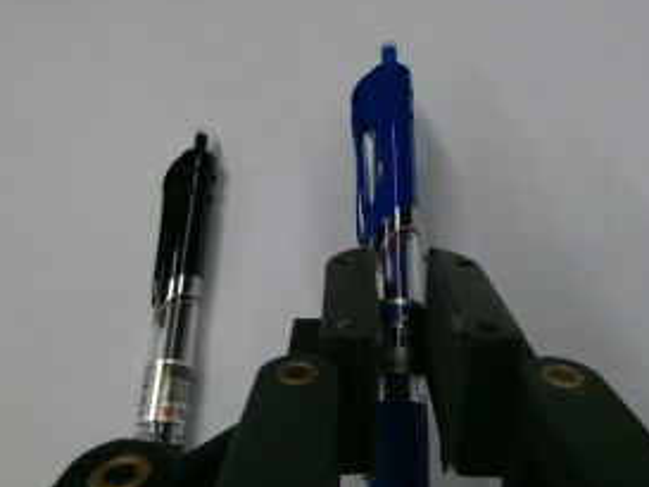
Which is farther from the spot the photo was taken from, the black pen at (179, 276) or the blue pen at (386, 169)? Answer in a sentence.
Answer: In this photo, of the black pen at (179, 276) and the blue pen at (386, 169), the more distant one is the black pen.
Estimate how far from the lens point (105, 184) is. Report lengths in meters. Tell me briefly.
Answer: Point (105, 184) sits 0.176 meters from the camera.
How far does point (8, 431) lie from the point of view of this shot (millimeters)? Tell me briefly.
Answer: Point (8, 431) sits 141 millimeters from the camera.
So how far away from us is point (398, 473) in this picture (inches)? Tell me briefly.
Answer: Point (398, 473) lies at roughly 3.3 inches from the camera.
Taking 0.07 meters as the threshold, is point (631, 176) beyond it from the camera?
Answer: Yes.
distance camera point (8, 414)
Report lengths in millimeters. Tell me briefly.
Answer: The range from the camera to point (8, 414) is 143 millimeters.
